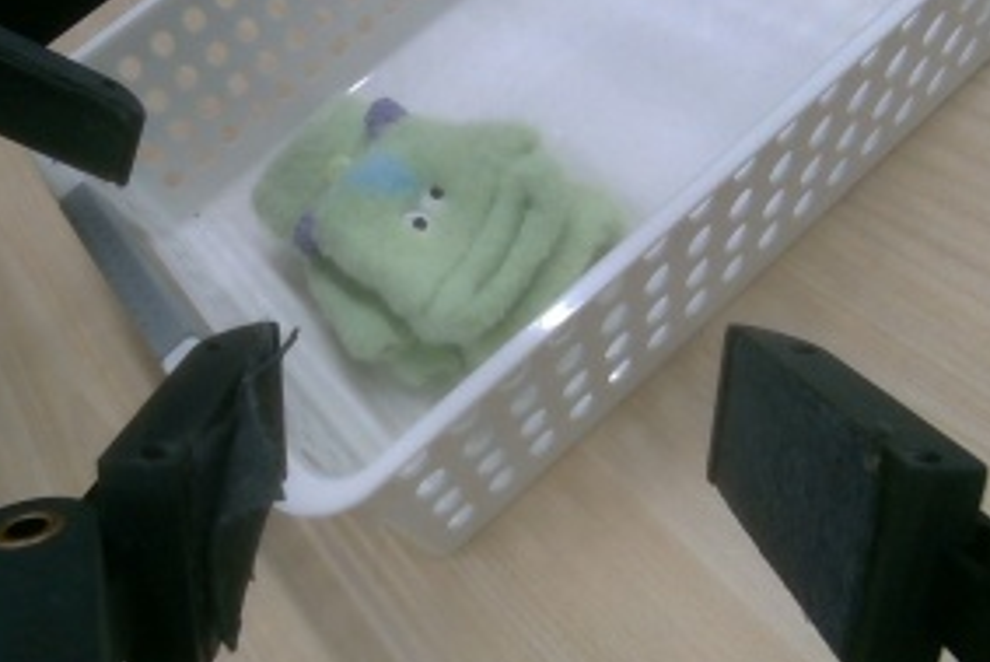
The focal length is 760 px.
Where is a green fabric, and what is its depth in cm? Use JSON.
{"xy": [432, 211], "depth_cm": 23.8}
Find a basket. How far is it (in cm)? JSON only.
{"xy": [725, 43], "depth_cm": 28.8}
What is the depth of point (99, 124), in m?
0.18
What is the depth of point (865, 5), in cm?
27.6
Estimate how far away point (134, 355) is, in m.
0.30
